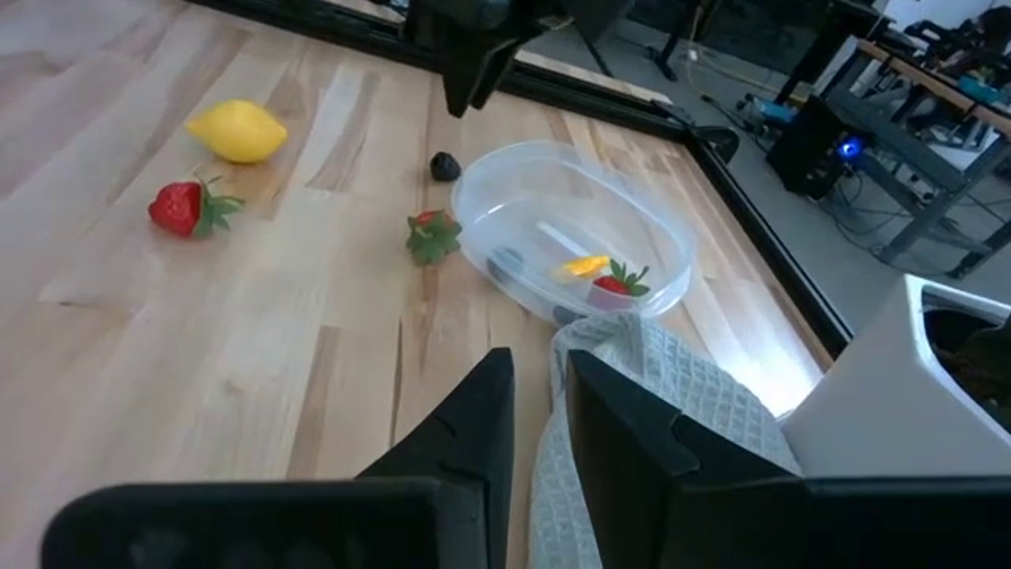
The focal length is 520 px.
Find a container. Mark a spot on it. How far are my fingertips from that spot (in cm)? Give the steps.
Where the fingertips would meet: at (555, 371), depth ≈ 10.9 cm
Container: at (548, 211), depth ≈ 43.8 cm
Forward = object depth − fingertip depth = 43.8 − 10.9 = 32.9 cm
Right of the fingertips ≈ 2.6 cm
Down from the fingertips ≈ -7.9 cm
Straight-line distance = √(forward² + right² + down²) = √(32.9² + 2.6² + (-7.9)²) = 33.9 cm
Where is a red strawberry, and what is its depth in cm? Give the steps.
Position in the image: (187, 211)
Opposite edges: (180, 236), (205, 183)
Apparent size = √((205 − 180)² + (236 − 183)²) = 59 px
Actual size ≈ 3.3 cm
Depth = focal length × actual size ÷ apparent size = 520 × 3.3 ÷ 59 = 29.1 cm
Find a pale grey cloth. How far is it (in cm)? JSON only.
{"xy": [626, 340], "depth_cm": 27.2}
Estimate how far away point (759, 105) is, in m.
3.831
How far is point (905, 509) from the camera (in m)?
0.036
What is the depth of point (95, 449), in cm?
20.5
